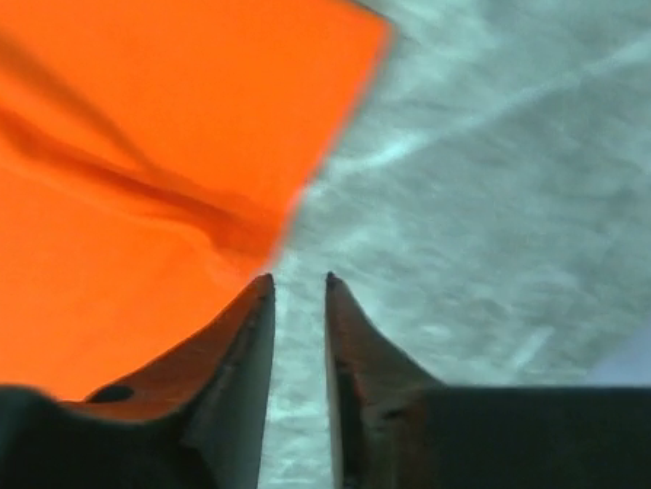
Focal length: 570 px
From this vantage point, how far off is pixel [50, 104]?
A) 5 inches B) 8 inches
B)
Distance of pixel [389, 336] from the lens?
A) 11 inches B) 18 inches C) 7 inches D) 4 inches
A)
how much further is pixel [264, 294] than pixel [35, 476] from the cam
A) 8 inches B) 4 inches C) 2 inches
B)
